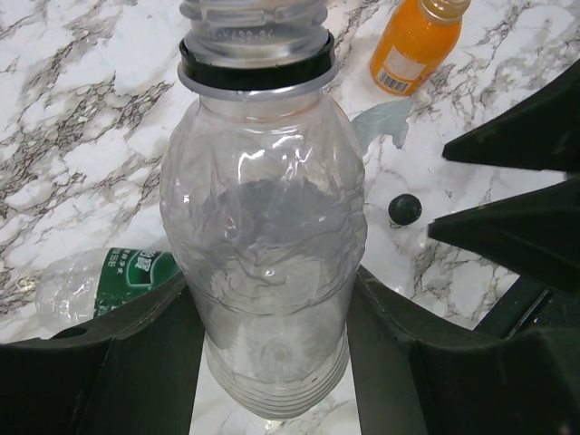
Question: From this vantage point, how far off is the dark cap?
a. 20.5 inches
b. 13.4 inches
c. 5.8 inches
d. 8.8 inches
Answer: b.

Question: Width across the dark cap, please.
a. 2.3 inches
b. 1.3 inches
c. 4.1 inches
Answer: b.

